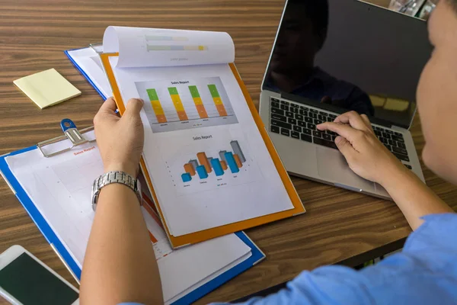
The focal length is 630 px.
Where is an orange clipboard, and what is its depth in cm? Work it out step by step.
Pixel: (228, 226)
Opposite edges: (100, 56), (270, 222)
Apparent span = sqrt((270 - 100)**2 + (222 - 56)**2) = 238 px
Physical span ~ 30.4 cm
Depth = focal length * physical span / apparent span = 630 * 30.4 / 238 = 80.5 cm
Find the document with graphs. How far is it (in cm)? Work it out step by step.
Pixel: (198, 132)
Opposite edges: (142, 28), (248, 226)
Apparent span = sqrt((248 - 142)**2 + (226 - 28)**2) = 225 px
Physical span ~ 30.1 cm
Depth = focal length * physical span / apparent span = 630 * 30.1 / 225 = 84.3 cm
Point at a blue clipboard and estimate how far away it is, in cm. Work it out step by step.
Pixel: (84, 72)
Opposite edges: (66, 50), (104, 100)
Apparent span = sqrt((104 - 66)**2 + (100 - 50)**2) = 63 px
Physical span ~ 9.4 cm
Depth = focal length * physical span / apparent span = 630 * 9.4 / 63 = 94.0 cm
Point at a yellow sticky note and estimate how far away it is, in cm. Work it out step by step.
Pixel: (47, 88)
Opposite edges: (13, 81), (80, 92)
Apparent span = sqrt((80 - 13)**2 + (92 - 81)**2) = 68 px
Physical span ~ 9.5 cm
Depth = focal length * physical span / apparent span = 630 * 9.5 / 68 = 88.0 cm
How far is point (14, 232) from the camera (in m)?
0.723
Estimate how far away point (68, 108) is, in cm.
87.1
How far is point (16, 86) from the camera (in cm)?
87.8
